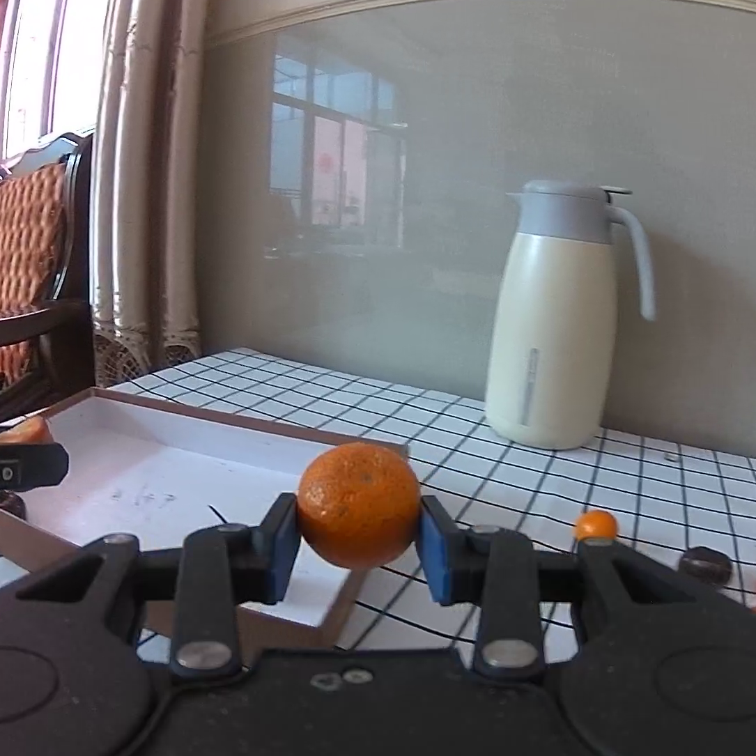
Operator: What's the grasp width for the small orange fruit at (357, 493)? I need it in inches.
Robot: 1.2
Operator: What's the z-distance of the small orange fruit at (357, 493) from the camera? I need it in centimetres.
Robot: 12.7
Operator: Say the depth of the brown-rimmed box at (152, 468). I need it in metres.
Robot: 0.434
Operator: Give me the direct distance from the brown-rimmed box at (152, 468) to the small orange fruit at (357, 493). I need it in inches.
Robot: 14.2
